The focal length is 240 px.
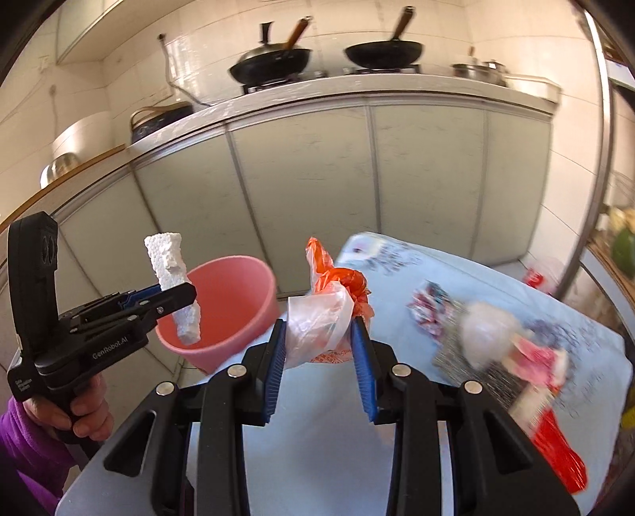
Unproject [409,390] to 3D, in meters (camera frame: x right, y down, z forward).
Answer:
(0.029, 0.042, 0.067)

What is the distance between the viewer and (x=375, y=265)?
0.367 m

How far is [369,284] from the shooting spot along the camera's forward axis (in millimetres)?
347

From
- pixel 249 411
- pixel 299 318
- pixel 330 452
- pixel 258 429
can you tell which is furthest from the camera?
pixel 258 429

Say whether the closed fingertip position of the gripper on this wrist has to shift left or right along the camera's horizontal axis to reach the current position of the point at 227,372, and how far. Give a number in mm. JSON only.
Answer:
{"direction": "left", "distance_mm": 34}

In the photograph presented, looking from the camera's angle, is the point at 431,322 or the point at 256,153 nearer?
the point at 431,322

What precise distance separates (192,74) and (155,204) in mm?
762

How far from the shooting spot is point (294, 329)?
11.4 cm

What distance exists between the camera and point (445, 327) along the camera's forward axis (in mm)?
216

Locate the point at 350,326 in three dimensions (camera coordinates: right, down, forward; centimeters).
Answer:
(1.6, 3.2, 12.0)

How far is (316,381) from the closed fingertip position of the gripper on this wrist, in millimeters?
147

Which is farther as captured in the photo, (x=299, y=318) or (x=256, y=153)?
(x=256, y=153)

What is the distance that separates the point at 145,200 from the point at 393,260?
0.821m

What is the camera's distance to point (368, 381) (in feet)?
0.250

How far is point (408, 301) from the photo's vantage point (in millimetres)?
308

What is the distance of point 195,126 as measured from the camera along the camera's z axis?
54.9cm

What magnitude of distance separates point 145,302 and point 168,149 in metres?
0.678

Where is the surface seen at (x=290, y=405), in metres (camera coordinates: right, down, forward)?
(-0.029, 0.150, 0.223)

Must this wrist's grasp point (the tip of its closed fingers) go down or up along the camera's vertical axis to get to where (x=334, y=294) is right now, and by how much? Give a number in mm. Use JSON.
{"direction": "up", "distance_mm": 20}

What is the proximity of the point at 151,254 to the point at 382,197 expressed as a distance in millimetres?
665

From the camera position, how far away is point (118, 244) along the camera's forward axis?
1.821 ft

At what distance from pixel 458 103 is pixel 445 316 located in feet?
2.166

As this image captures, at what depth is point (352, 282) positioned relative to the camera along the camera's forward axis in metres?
0.138

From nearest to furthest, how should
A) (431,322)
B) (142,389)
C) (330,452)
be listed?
(330,452) → (431,322) → (142,389)

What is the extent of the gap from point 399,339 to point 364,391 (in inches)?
8.28

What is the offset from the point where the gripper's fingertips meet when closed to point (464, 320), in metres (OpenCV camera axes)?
(0.132, 0.016, 0.060)

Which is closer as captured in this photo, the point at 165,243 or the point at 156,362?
the point at 165,243
